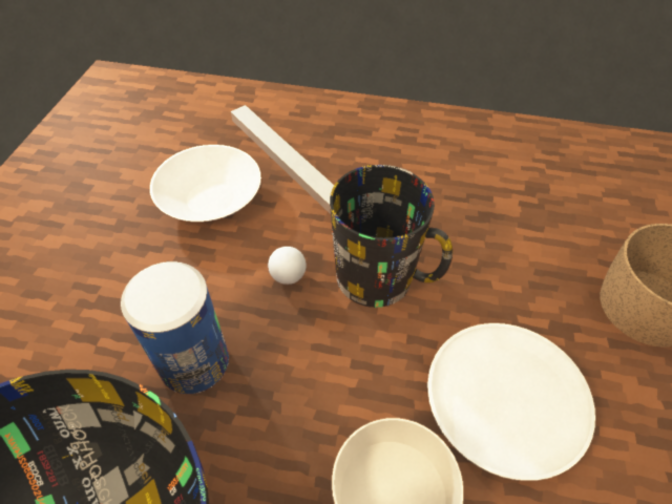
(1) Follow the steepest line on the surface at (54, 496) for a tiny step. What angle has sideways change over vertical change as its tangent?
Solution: 51°
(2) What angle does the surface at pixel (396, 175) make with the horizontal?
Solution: 87°
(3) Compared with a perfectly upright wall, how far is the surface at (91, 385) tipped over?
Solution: 7°
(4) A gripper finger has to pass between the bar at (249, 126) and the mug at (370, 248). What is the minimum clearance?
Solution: 14 mm
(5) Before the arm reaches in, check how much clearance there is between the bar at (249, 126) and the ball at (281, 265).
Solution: 73 mm
